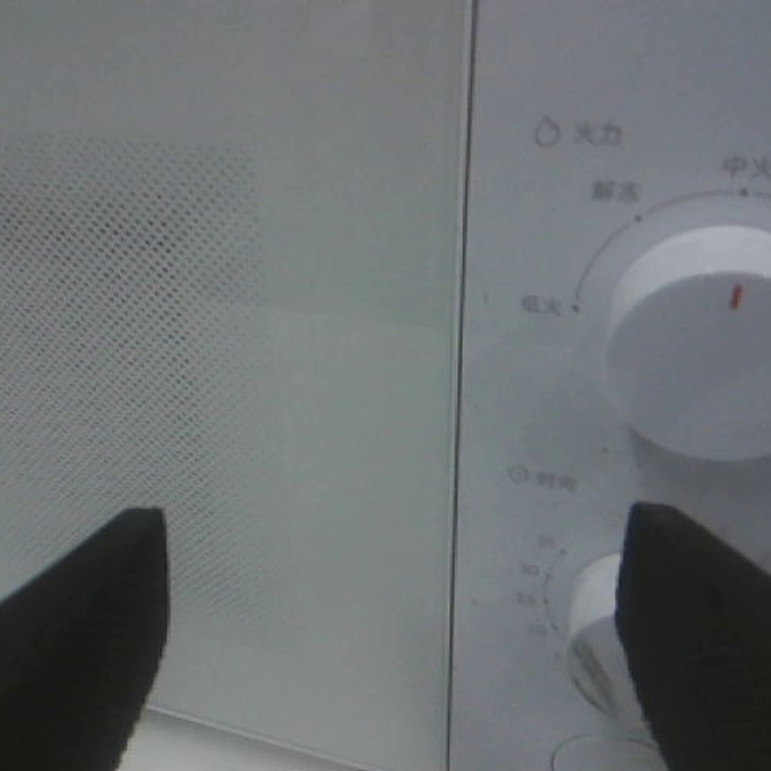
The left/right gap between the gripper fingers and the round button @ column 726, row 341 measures 2.0 in to the right.
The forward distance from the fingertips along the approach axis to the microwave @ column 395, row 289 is 2.0 in.
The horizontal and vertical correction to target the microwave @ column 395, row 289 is 0.0 in to the right and 1.1 in up.
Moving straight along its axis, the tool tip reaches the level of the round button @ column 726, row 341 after 0.6 in.
